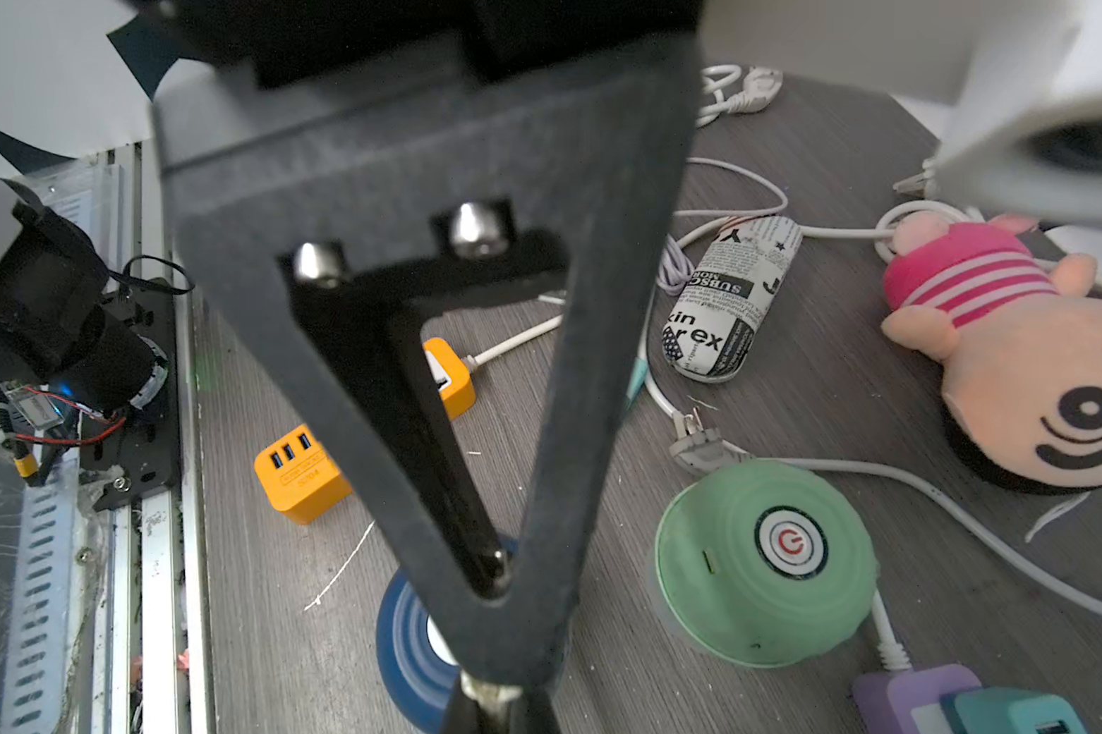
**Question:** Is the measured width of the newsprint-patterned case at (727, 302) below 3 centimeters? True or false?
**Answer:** False.

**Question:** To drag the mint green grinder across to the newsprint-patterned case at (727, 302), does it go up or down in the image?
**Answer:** Up.

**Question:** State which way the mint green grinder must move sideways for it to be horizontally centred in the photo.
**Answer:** Left.

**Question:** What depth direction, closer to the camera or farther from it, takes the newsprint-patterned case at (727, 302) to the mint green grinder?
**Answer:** Closer.

